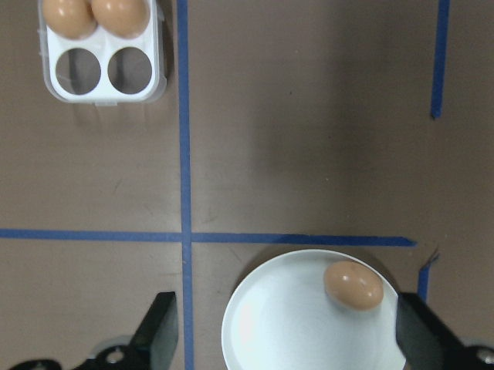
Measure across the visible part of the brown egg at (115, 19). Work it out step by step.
Physical span ≈ 4.4 cm
Edges: (96, 19), (149, 19)
Span in the image = 149 - 96 = 53 px
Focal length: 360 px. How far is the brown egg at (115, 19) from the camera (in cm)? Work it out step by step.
Distance = focal length · physical span / span in the image = 360 · 4.4 / 53 = 29.9 cm
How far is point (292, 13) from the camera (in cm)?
33.6
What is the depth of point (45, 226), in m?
0.375
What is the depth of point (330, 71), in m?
0.341
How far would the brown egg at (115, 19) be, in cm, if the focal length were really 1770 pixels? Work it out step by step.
Distance = focal length · physical span / span in the image = 1770 · 4.4 / 53 = 146.9 cm
